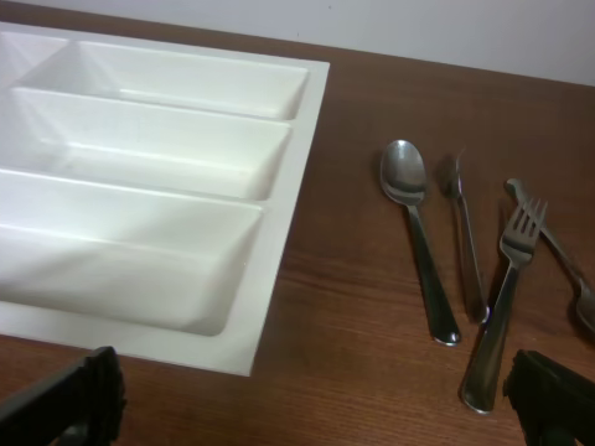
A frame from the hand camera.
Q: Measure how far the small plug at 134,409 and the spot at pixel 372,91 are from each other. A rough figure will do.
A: I don't see the small plug anywhere in the frame.
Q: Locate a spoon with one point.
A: 415,236
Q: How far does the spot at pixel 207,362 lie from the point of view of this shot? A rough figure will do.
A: Approximately 181 millimetres.
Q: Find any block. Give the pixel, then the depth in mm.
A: I can't spot any block.
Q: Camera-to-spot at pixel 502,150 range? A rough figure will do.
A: Close to 409 millimetres.
